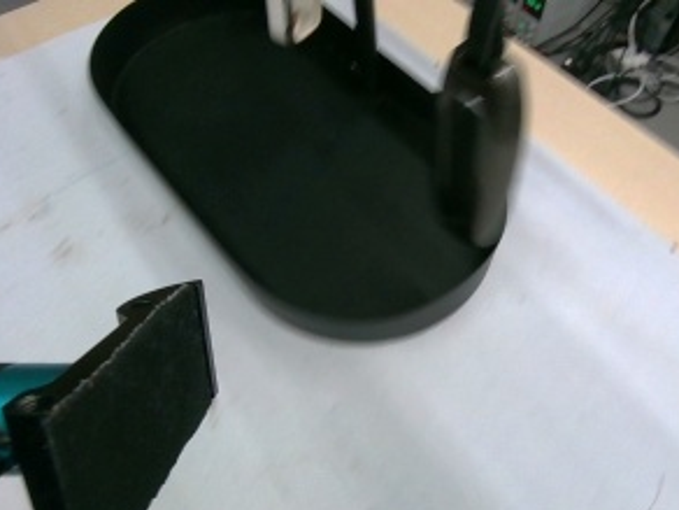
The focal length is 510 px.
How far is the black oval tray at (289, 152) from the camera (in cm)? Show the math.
Real span ≈ 14.8 cm
Edges: (208, 225), (398, 71)
Span in pixels = √((398 − 208)² + (225 − 71)²) = 245 px
Distance = focal length × real span ÷ span in pixels = 510 × 14.8 ÷ 245 = 30.8 cm
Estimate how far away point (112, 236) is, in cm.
28.0
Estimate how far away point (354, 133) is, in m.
0.318
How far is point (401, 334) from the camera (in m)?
0.250
